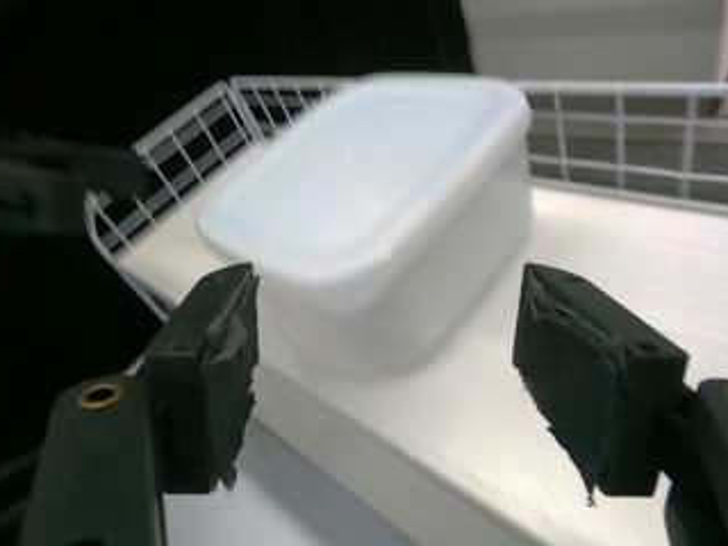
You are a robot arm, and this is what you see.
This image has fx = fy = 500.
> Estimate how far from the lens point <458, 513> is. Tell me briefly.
Roughly 13.3 inches from the viewpoint.
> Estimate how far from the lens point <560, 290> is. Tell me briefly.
Roughly 3.6 inches from the viewpoint.
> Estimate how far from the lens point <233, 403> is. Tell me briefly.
Roughly 3.2 inches from the viewpoint.
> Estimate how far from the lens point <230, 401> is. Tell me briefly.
Roughly 3.1 inches from the viewpoint.
